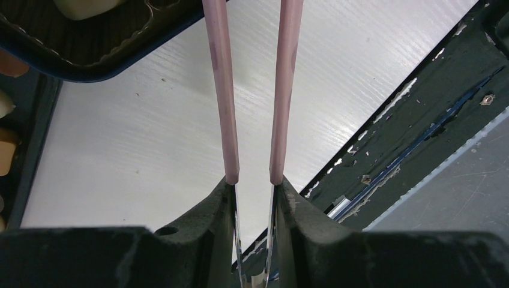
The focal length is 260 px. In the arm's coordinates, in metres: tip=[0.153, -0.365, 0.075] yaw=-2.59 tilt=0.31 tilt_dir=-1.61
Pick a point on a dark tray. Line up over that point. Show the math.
Dark tray: at (32, 90)
Going straight down, the gripper lands at: (241, 121)
Offset right in the image ~ -0.126 m
Offset up in the image ~ 0.039 m
Image right, in the arm's axes = (cos(yaw), sin(yaw)) = (cos(-2.59), sin(-2.59)) = (-0.852, -0.524)
Image up, in the arm's axes = (-sin(yaw), cos(yaw)) = (0.524, -0.852)
Move = offset right * image right + offset up * image up = -0.126 * (-0.852, -0.524) + 0.039 * (0.524, -0.852) = (0.128, 0.033) m
Target = tip + move = (0.153, -0.365) + (0.128, 0.033) = (0.281, -0.332) m
Length of the move = sqrt(0.128**2 + 0.033**2) = 0.132 m
Lined up already (within 0.02 m)? 0.132 >= 0.02, so no
